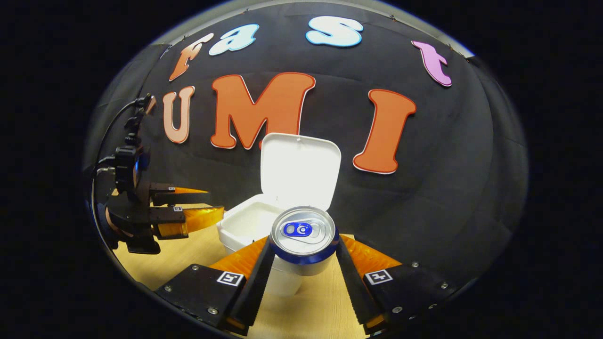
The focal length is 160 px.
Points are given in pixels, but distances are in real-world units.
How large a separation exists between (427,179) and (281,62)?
2.161 feet

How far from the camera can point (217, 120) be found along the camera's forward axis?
0.439 meters

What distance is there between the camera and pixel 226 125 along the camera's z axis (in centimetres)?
44.4

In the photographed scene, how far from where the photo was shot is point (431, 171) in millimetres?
396

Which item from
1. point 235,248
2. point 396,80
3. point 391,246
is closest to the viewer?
point 235,248

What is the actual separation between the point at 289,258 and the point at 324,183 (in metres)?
0.234

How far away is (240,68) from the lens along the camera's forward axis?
0.343m

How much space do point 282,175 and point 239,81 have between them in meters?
0.368

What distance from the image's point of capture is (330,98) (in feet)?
1.202

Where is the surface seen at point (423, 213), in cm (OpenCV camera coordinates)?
(50.6, 18.7, 46.6)

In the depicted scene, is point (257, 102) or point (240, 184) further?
point (240, 184)

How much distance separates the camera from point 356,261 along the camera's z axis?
90 millimetres

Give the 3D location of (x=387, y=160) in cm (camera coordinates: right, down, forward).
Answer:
(26.5, -4.9, 42.1)

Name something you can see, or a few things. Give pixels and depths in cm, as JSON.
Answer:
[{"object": "blue aluminium pop can", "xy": [303, 236], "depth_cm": 12.2}]

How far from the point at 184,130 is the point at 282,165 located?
0.517 metres

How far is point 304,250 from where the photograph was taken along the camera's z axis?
113 mm

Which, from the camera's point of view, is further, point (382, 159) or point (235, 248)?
point (382, 159)

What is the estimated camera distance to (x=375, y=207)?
51.7 centimetres
